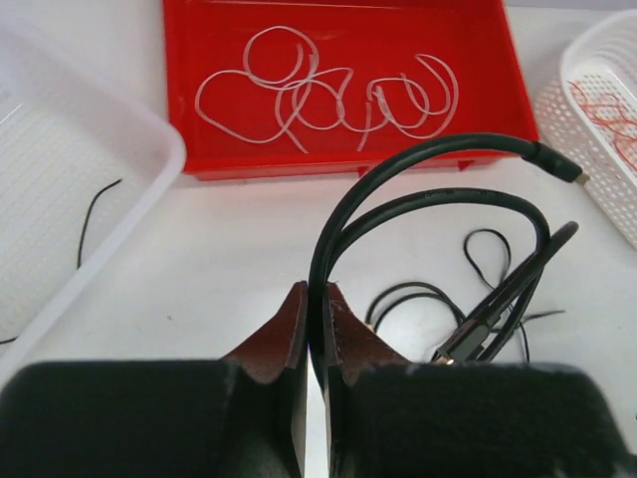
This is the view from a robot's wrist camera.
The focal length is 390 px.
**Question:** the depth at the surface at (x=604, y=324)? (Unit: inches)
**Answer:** approximately 20.1 in

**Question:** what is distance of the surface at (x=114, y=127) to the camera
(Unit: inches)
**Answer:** approximately 16.6 in

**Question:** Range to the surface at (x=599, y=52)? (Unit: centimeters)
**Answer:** approximately 57.9 cm

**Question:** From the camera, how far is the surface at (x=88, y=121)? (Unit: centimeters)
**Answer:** approximately 44.1 cm

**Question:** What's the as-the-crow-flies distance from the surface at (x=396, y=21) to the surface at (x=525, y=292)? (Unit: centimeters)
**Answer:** approximately 53.8 cm

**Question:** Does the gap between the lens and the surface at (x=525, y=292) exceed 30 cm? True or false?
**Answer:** false

